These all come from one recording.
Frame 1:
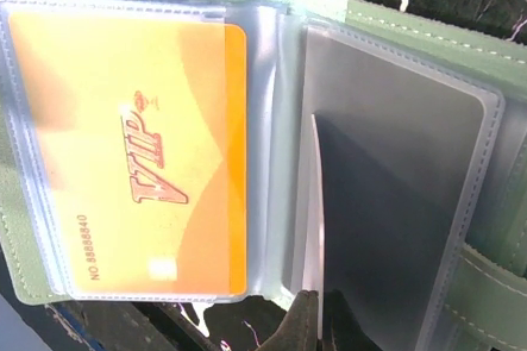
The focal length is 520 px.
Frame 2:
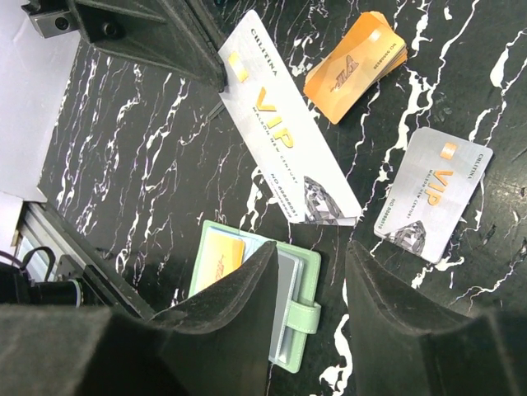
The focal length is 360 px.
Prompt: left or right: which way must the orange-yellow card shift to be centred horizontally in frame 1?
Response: right

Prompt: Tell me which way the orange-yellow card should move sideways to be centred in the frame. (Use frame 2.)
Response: left

